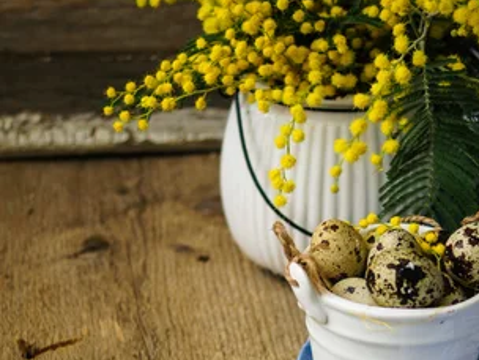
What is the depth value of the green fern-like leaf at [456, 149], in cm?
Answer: 62.5 cm
